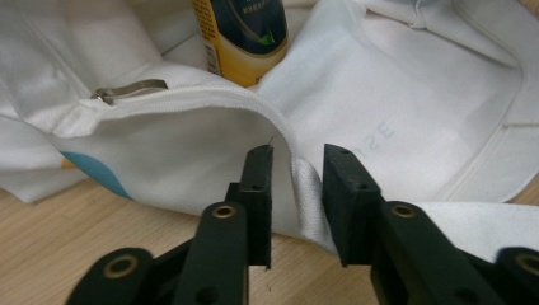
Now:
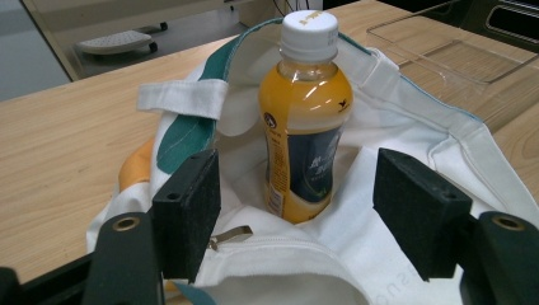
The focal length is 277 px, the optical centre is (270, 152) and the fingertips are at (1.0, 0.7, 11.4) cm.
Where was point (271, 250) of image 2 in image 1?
[175, 94]
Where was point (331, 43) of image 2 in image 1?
out of view
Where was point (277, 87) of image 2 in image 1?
out of view
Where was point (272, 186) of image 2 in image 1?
[202, 36]
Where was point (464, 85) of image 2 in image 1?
out of view
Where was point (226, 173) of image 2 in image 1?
[160, 39]
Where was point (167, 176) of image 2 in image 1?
out of view
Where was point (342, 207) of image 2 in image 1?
[291, 55]
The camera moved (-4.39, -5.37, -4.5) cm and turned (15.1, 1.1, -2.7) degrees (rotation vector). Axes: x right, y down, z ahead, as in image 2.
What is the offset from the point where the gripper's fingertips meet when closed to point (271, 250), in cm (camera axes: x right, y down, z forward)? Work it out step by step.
In image 1: (175, 94)
Lens distortion: small
Without the rotation = (175, 94) rotated by (-15.1, -1.1, 2.7) degrees = (172, 163)
Shift in x = 172 − 271 = -99 px
Pixels from centre = 172 − 270 = -98 px
Depth = (focal length × move right − pixels from centre × move ahead) / shift = (277 × (-4.39) − (-98) × (-4.5)) / (-99) = (-1216.03 − 441) / (-99) = -1657.03 / (-99) = 16.7 cm
Right of the camera = (x − centre x) × depth / focal length = (271 − 270) × 16.7 / 277 = 0.1 cm
Down from the camera = (y − centre y) × depth / focal length = (250 − 152) × 16.7 / 277 = 5.9 cm
From the fingertips = (right, down, depth) − fingertips = (0.1, 5.9, 16.7) − (1.0, 0.7, 11.4) = (-0.9, 5.2, 5.3) cm
Between the fingers? no
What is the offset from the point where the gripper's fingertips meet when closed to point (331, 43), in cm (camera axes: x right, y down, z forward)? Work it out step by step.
In image 1: out of view, so can't triangulate
Depth by eye ≈ 14.3 cm
Right of the camera = (x − centre x) × depth / focal length = (331 − 270) × 14.3 / 277 = 3.1 cm
Down from the camera = (y − centre y) × depth / focal length = (43 − 152) × 14.3 / 277 = -5.6 cm
From the fingertips = (right, down, depth) − fingertips = (3.1, -5.6, 14.3) − (1.0, 0.7, 11.4) = (2.1, -6.3, 2.9) cm
Between the fingers? no
